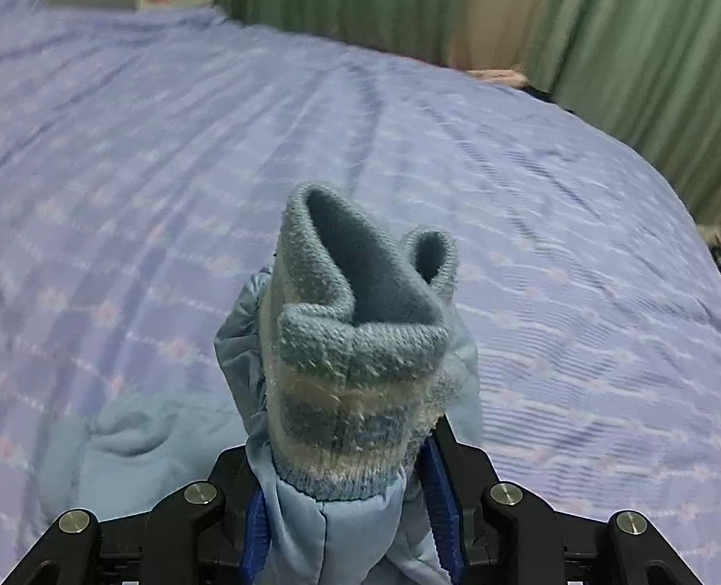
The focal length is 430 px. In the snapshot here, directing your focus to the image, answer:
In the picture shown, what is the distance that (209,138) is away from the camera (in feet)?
1.869

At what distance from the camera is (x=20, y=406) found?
28.2 cm

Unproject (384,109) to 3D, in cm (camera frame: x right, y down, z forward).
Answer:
(4.5, -33.1, 73.5)

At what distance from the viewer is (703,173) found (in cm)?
172.1

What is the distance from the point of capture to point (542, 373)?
42.4 centimetres

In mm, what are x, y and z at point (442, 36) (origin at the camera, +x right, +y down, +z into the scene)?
(377, -1168, 1708)

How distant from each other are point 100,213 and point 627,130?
7.090 feet

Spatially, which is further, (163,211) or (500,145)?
(500,145)

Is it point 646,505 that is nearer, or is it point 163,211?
point 646,505

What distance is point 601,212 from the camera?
2.381 ft

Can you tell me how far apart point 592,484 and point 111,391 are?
1.471 feet

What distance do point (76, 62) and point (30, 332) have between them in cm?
63.1

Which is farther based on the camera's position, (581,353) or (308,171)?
(308,171)

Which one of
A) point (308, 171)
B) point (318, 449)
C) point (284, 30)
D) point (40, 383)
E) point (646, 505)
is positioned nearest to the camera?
point (318, 449)

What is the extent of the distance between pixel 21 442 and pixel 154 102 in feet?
1.969

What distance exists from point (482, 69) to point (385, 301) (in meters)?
1.994

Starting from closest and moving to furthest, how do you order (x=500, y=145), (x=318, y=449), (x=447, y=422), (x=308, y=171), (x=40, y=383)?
1. (x=318, y=449)
2. (x=447, y=422)
3. (x=40, y=383)
4. (x=308, y=171)
5. (x=500, y=145)

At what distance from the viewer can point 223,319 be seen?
38.6 cm

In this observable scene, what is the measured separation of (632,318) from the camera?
1.707 ft

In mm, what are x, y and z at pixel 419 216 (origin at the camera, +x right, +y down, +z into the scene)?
(75, -96, 542)

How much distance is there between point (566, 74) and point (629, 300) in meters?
1.582

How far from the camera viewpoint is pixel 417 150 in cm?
66.1

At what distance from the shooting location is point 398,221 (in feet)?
1.721
